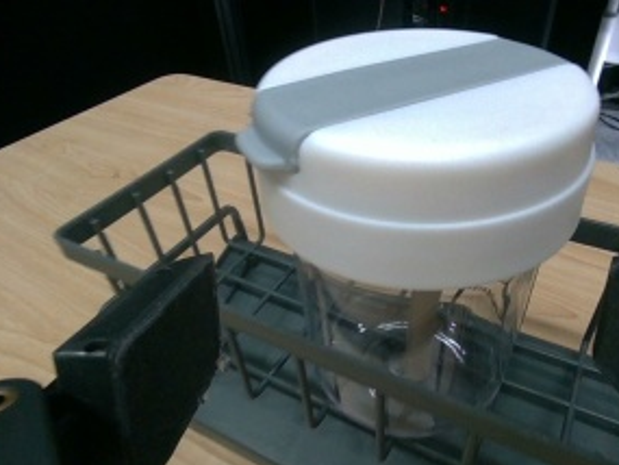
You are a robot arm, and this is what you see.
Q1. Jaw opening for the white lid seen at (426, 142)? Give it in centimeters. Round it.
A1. 8 centimeters

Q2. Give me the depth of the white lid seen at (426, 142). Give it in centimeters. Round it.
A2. 9 centimeters

